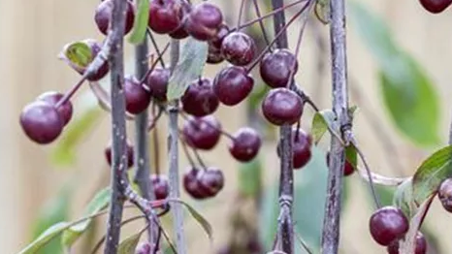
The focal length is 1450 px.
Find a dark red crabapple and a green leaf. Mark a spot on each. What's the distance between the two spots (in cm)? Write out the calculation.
Dark red crabapple: pixel (41, 122), depth ≈ 40.7 cm
Green leaf: pixel (141, 11), depth ≈ 41.4 cm
Offset across the image ≈ 4.2 cm
Depth offset = 41.4 − 40.7 = 0.7 cm
Straight-line distance = √(offset across the image² + depth offset²) = √(4.2² + 0.7²) = 4.3 cm
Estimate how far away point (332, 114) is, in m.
0.44
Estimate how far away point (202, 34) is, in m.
0.42
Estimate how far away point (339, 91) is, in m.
0.43
